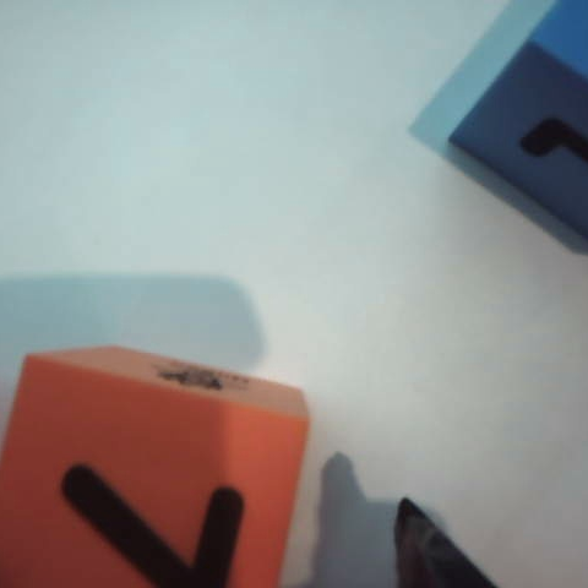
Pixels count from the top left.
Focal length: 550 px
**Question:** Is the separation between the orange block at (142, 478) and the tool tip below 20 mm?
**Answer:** yes

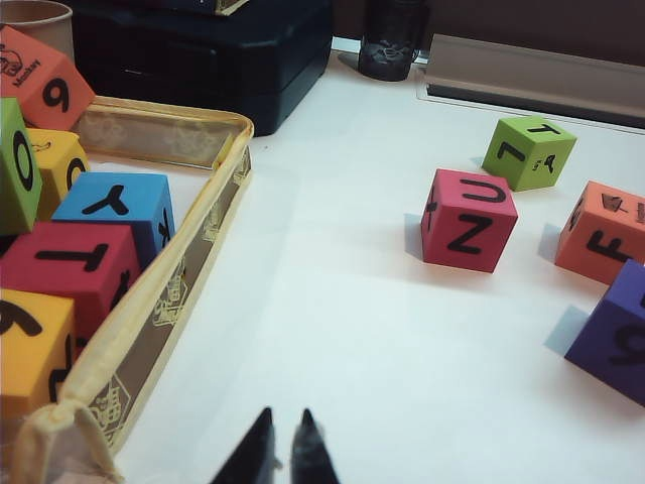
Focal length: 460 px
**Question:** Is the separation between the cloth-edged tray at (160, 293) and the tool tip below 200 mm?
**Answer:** yes

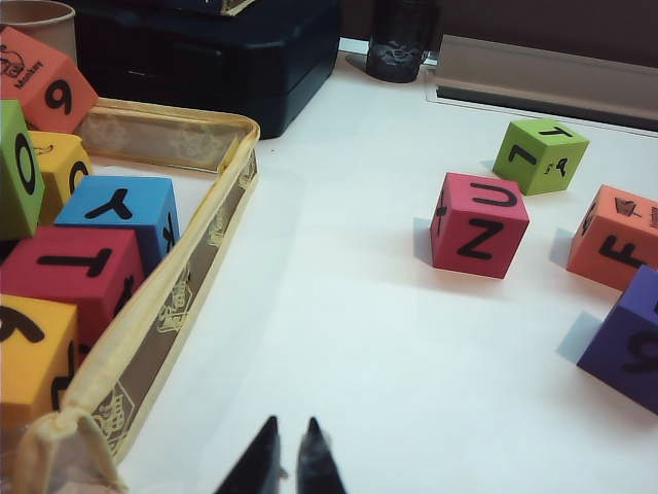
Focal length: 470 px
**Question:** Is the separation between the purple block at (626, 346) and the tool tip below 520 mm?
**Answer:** yes

